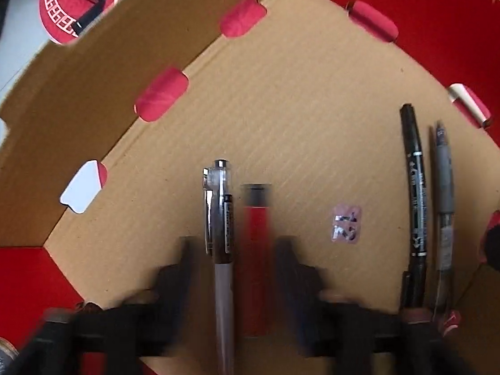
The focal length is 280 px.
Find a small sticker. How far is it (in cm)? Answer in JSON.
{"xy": [347, 224], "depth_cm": 14.0}
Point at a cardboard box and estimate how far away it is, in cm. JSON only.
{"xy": [136, 58], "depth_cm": 12.9}
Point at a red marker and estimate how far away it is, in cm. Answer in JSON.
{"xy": [256, 255], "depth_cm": 13.5}
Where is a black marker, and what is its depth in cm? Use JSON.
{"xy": [414, 193], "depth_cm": 13.2}
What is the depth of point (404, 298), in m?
0.124
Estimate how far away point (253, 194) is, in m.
0.143
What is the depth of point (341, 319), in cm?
6.5
